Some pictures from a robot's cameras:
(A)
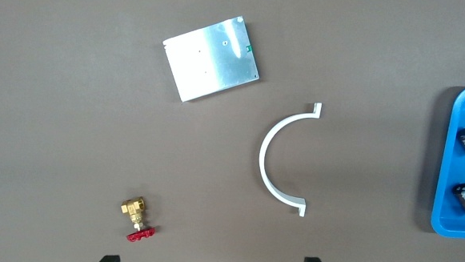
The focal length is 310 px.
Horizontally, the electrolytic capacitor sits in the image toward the right.
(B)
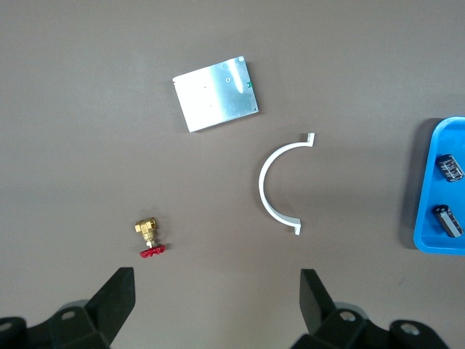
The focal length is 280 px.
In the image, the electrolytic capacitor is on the right.
